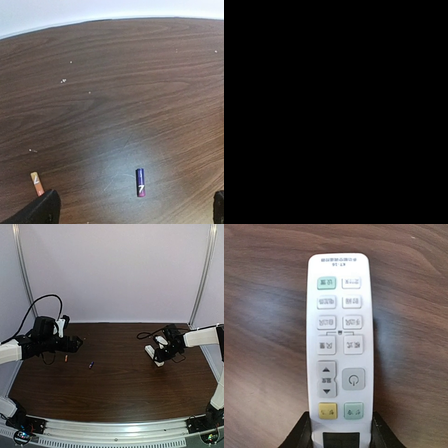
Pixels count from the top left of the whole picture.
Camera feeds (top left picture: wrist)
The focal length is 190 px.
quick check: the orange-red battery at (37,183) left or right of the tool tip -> left
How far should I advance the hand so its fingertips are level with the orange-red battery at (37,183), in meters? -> 0.096 m
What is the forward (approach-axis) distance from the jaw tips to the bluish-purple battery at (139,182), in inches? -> 5.1 in
